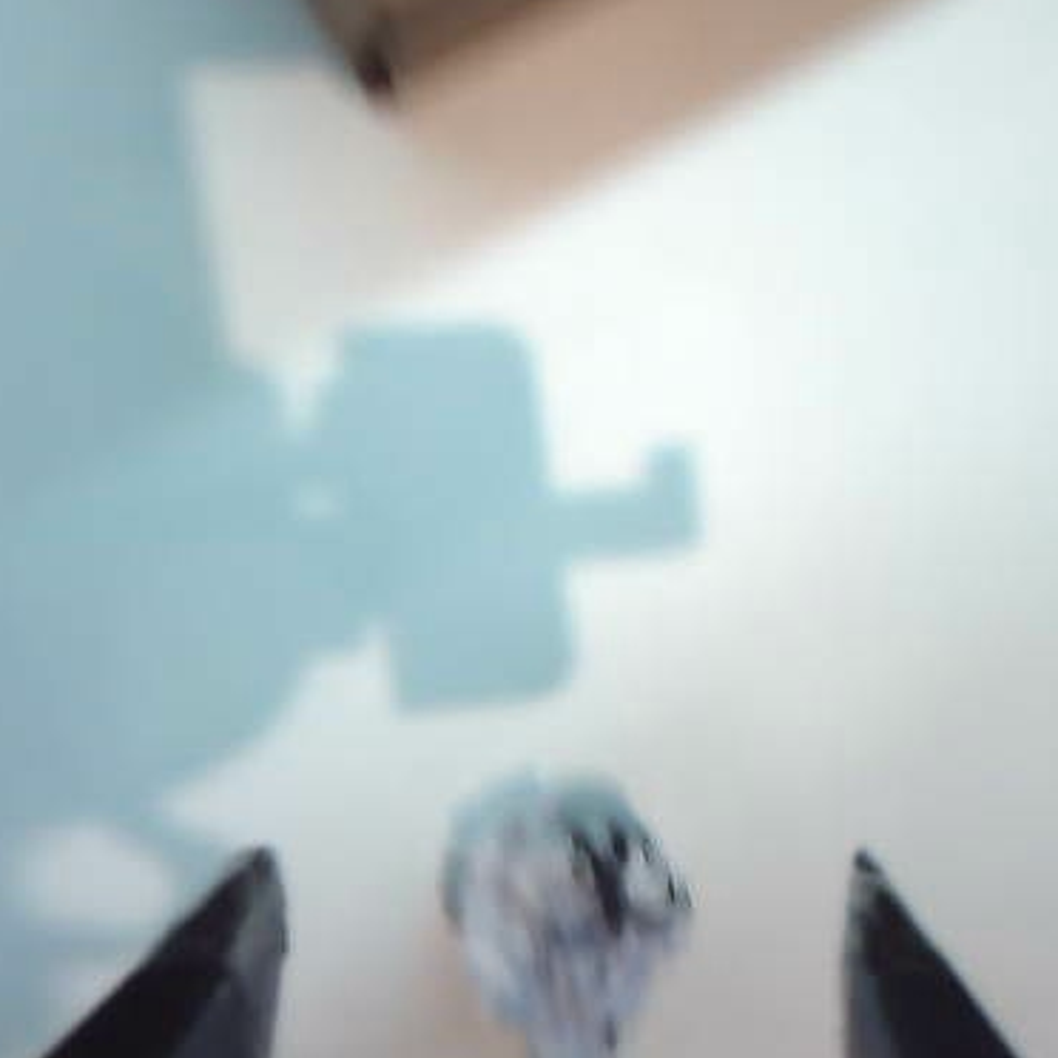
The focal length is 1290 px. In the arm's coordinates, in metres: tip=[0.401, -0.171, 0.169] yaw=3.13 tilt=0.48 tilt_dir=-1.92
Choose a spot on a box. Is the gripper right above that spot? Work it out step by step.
Box: at (368, 61)
Where the gripper would land: (502, 559)
Offset right in the picture ~ -0.023 m
Offset up in the picture ~ 0.084 m
Picture right, in the arm's axes = (cos(yaw), sin(yaw)) = (cos(3.13), sin(3.13)) = (-1.000, 0.012)
Picture up, in the arm's axes = (-sin(yaw), cos(yaw)) = (-0.012, -1.000)
Move = offset right * picture right + offset up * picture up = -0.023 * (-1.000, 0.012) + 0.084 * (-0.012, -1.000) = (0.022, -0.084) m
New position = tip + move = (0.401, -0.171) + (0.022, -0.084) = (0.423, -0.255) m
Length of the move = sqrt(0.022**2 + (-0.084)**2) = 0.087 m
Lined up (within 0.02 m)? 0.087 >= 0.02, so no
